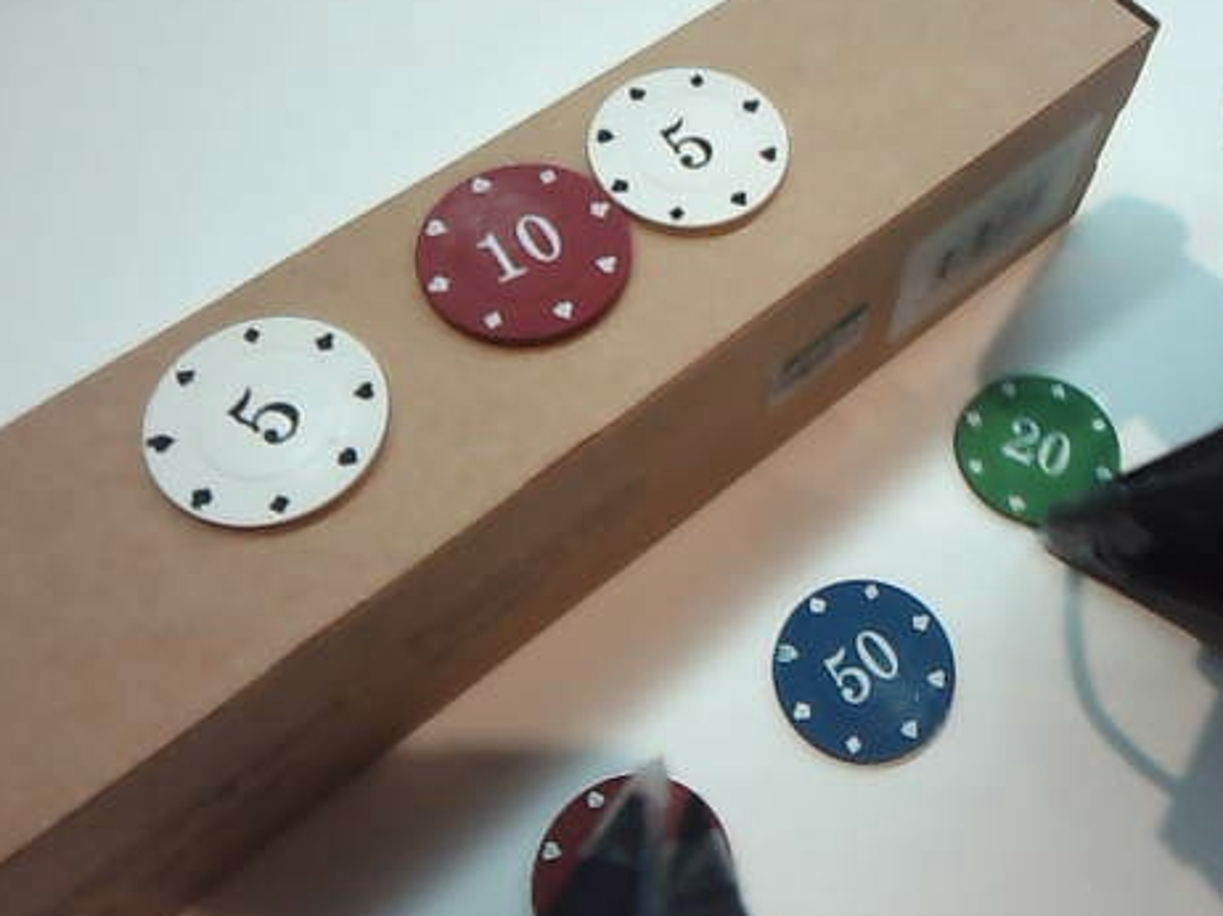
what move in the camera's directions, left/right, up/down and forward/back, gets the red chip seen at 525,250 to where the white chip seen at 266,416 is? Use centimetres. Roughly is fine. Positive means right and up and forward.
=> -4, -3, -2
what's the camera-frame offset from the rectangular box seen at 144,681 to the red chip seen at 525,250 (left/right, up/down, forward/back)? Use centimetres. Roughly is fine. Count right and up and forward as positive.
=> 5, 7, 4
Does the red chip seen at 525,250 have a width smaller than 2.3 centimeters?
=> No
